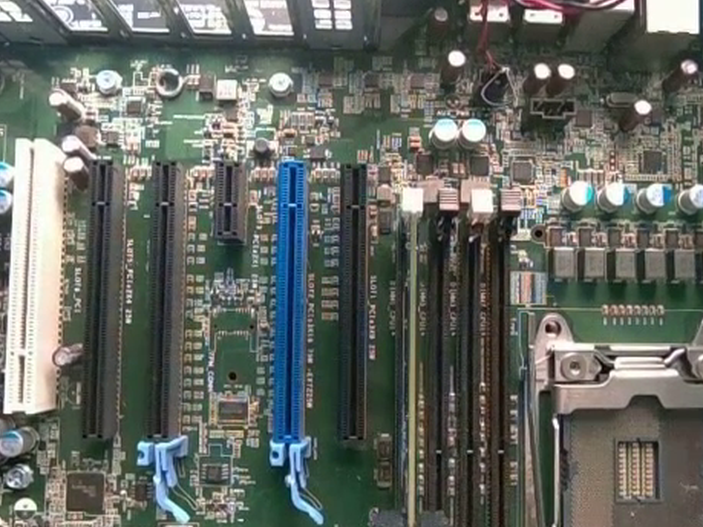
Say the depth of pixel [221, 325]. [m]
0.203 meters.
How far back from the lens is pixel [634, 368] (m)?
0.194 meters.
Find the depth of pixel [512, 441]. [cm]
19.5 centimeters.
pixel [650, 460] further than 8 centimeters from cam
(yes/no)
Yes.
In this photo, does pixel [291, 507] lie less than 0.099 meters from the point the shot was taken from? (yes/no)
No.
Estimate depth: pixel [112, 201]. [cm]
20.0 centimeters.
